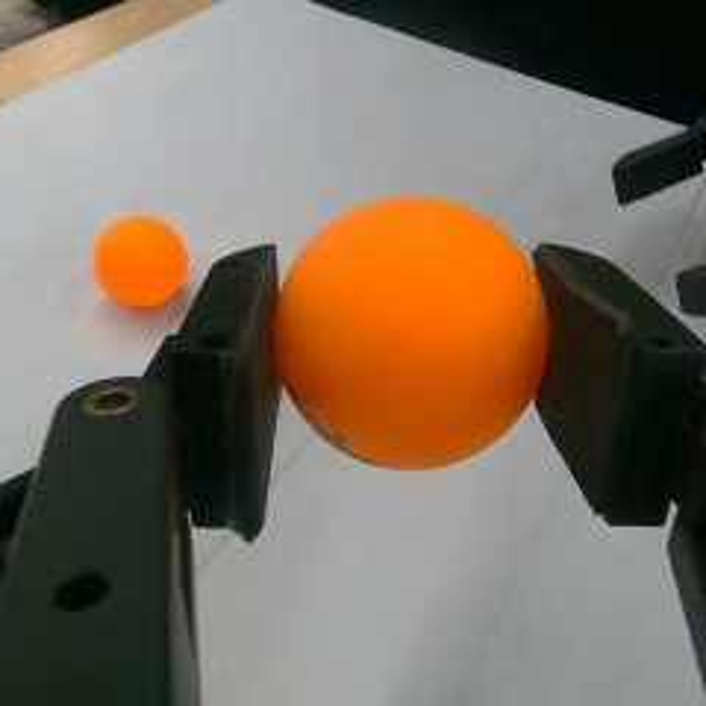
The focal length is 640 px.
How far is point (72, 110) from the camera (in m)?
0.396
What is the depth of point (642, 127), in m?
0.436
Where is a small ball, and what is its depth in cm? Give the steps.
Pixel: (139, 263)
Opposite edges: (106, 228), (173, 295)
Apparent size = √((173 − 106)² + (295 − 228)²) = 95 px
Real size ≈ 3.8 cm
Depth = focal length × real size / apparent size = 640 × 3.8 / 95 = 25.6 cm
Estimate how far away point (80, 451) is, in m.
0.068
